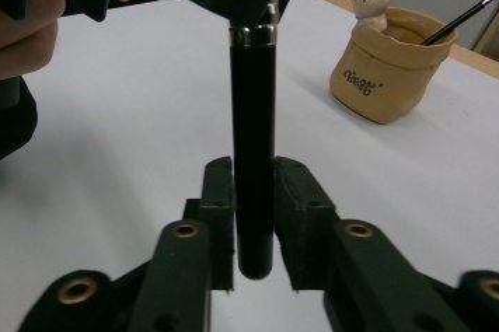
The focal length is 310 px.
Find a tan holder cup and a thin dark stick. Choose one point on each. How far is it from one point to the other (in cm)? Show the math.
Tan holder cup: pixel (387, 67), depth ≈ 24.9 cm
Thin dark stick: pixel (438, 34), depth ≈ 24.9 cm
Gap in the image plane ≈ 5.1 cm
Depth gap = 24.9 - 24.9 = 0.0 cm
Total distance = sqrt(gap in the image plane^2 + depth gap^2) = sqrt(5.1^2 + 0.0^2) = 5.1 cm
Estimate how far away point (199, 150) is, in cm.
25.4
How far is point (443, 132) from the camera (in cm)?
27.9
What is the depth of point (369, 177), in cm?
23.9
